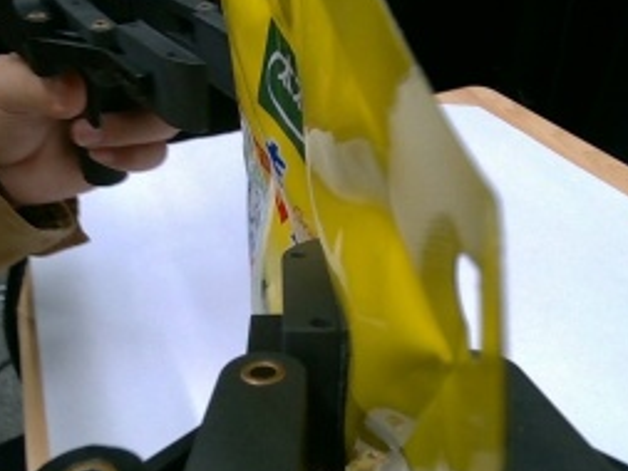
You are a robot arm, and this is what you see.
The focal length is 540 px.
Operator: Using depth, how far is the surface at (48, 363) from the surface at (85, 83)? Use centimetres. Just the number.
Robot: 20.8
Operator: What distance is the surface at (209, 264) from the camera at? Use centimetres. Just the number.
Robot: 42.3
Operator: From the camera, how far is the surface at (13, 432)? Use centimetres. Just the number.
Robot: 105.9
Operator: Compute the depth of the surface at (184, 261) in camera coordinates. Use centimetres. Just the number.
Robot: 42.4
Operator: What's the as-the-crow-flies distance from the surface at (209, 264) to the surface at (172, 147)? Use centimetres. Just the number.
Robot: 19.0
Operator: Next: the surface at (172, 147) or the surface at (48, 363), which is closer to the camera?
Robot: surface at (48, 363)
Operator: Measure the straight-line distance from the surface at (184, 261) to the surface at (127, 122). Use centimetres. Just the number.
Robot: 19.4
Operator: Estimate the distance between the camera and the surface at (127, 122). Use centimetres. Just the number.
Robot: 24.5
